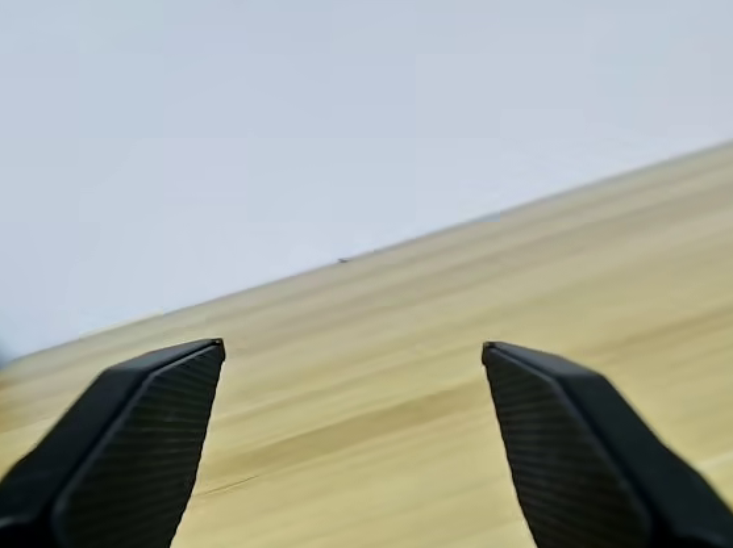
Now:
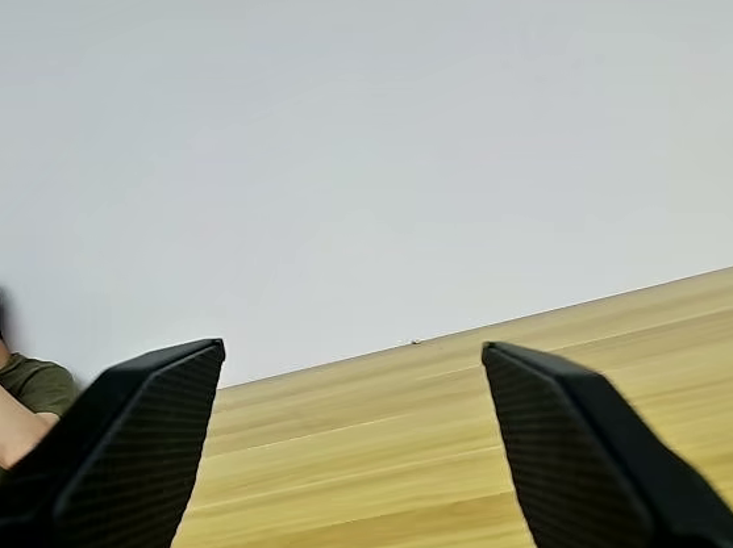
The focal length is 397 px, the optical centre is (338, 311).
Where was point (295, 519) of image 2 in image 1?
[248, 439]
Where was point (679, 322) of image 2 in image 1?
[579, 228]
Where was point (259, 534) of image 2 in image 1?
[212, 458]
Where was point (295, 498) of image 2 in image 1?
[244, 420]
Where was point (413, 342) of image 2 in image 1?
[341, 260]
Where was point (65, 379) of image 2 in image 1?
out of view
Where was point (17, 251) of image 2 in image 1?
out of view
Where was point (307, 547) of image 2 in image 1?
[265, 462]
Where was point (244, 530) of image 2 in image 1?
hidden
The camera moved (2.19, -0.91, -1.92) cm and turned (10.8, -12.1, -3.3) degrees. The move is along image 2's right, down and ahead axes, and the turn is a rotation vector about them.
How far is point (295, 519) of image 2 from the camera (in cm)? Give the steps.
Match in image 1: (248, 439)
Lens distortion: small
With the camera's turn undone = (248, 439) rotated by (-10.8, 12.1, 3.3) degrees = (320, 520)
Parallax in x = 320 − 295 = 25 px
Pixels from centre = 320 − 338 = -18 px
Depth = (focal length × move right − pixels from centre × move ahead) ÷ parallax = (397 × 2.19 − (-18) × (-1.92)) ÷ 25 = (869.43 − 34.56) ÷ 25 = 834.87 ÷ 25 = 33.4 cm
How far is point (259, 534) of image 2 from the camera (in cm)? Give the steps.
Match in image 1: (212, 458)
Lens distortion: small
With the camera's turn undone = (212, 458) rotated by (-10.8, 12.1, 3.3) degrees = (282, 535)
Parallax in x = 282 − 259 = 23 px
Pixels from centre = 282 − 338 = -56 px
Depth = (focal length × move right − pixels from centre × move ahead) ÷ parallax = (397 × 2.19 − (-56) × (-1.92)) ÷ 23 = (869.43 − 107.52) ÷ 23 = 761.91 ÷ 23 = 33.1 cm
